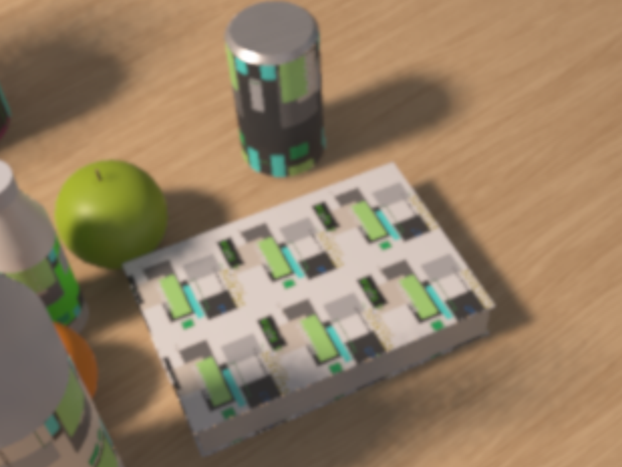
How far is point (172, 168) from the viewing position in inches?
29.13

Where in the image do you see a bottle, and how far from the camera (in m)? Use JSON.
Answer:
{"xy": [21, 240], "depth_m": 0.559}

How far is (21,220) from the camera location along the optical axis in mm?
556

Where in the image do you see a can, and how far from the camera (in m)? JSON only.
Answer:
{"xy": [276, 87], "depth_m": 0.650}

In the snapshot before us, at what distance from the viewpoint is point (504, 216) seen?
2.277 feet

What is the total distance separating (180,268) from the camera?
24.96 inches

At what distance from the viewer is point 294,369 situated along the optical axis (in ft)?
1.904

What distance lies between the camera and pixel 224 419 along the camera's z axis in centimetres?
56.1

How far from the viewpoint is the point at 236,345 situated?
59.4cm

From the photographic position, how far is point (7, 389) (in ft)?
1.324
